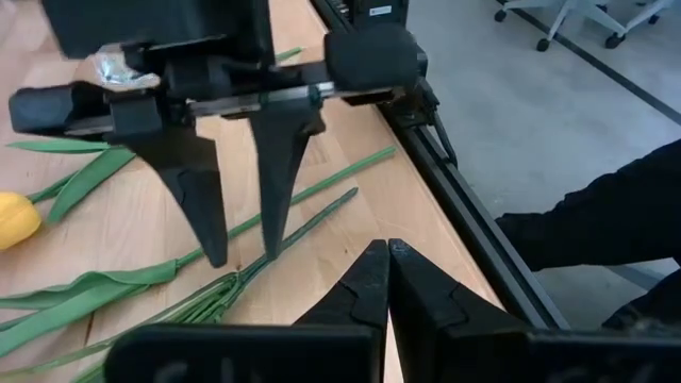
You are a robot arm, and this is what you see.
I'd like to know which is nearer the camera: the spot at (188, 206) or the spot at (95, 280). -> spot at (188, 206)
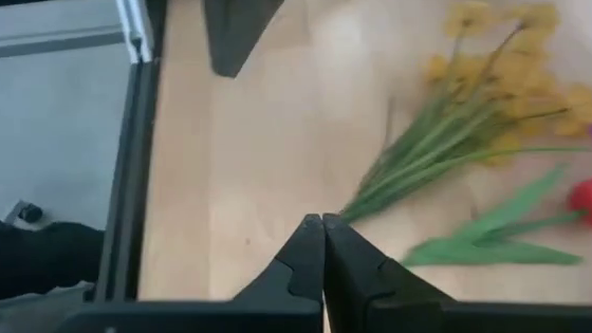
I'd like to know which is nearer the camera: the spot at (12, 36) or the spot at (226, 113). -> spot at (226, 113)
